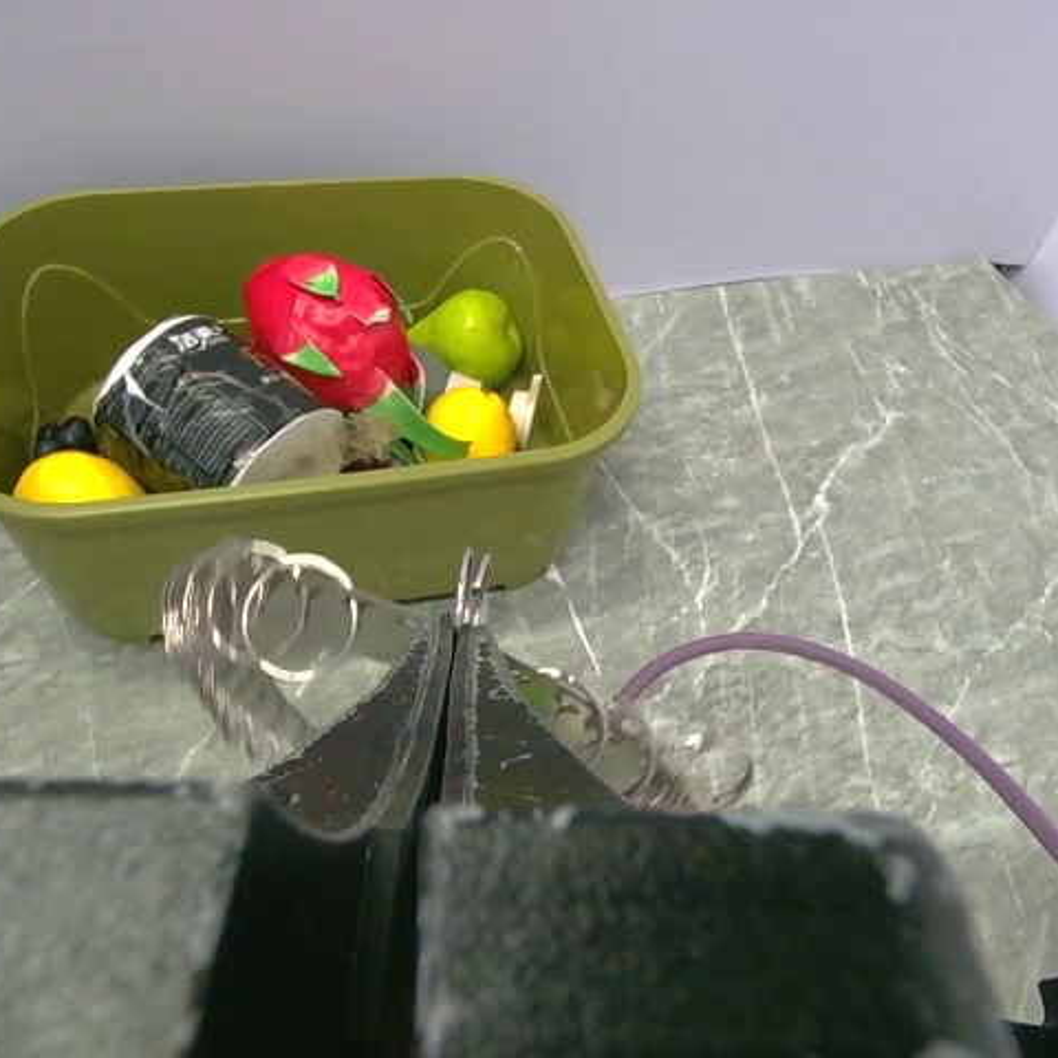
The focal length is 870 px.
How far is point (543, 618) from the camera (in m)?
0.598
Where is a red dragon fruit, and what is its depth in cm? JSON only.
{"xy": [325, 318], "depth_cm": 52.5}
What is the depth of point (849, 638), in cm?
61.2
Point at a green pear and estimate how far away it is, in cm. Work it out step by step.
Position in the image: (470, 331)
Edges: (439, 307), (518, 363)
Span in pixels = sqrt((518 - 439)**2 + (363 - 307)**2) = 97 px
Physical span ~ 7.3 cm
Depth = focal length * physical span / span in pixels = 870 * 7.3 / 97 = 65.5 cm
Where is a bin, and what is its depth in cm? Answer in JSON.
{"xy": [109, 258], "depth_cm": 59.2}
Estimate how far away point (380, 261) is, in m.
0.643
